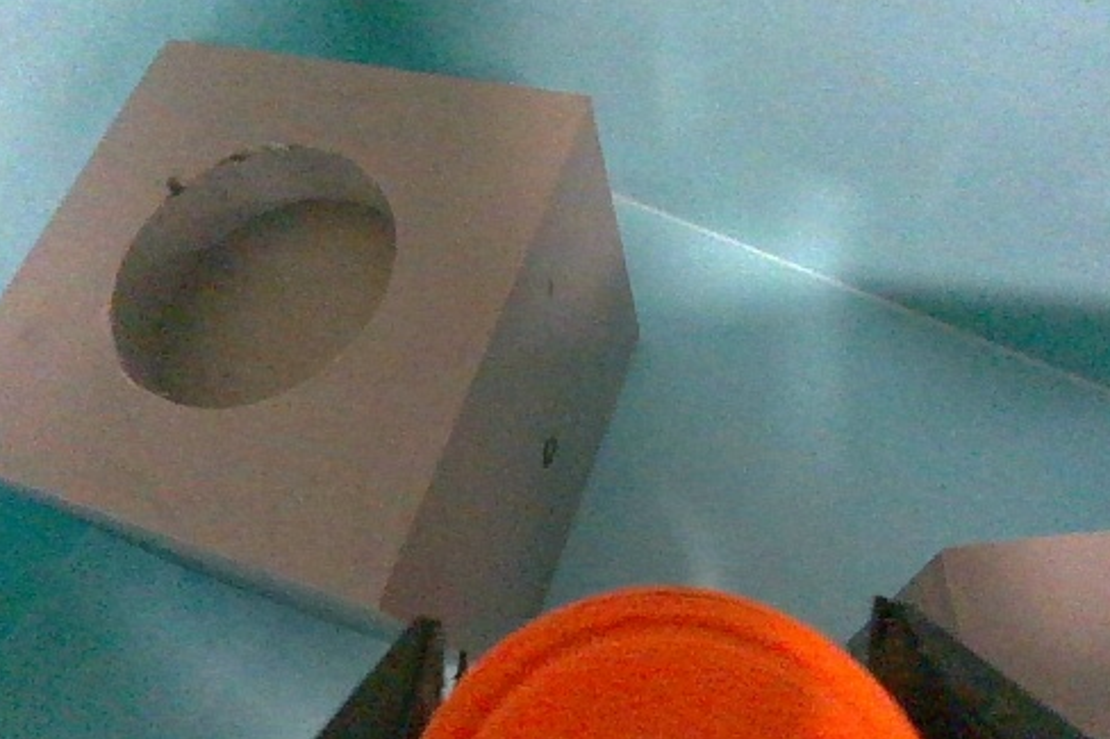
1. Hey, how wide's the box located at [308, 344]? Use centimetres. A rough figure will do. Digits only.
12
2. Estimate the camera's range to the box located at [308, 344]. Use centimetres. A rough figure will do. Digits only.
16
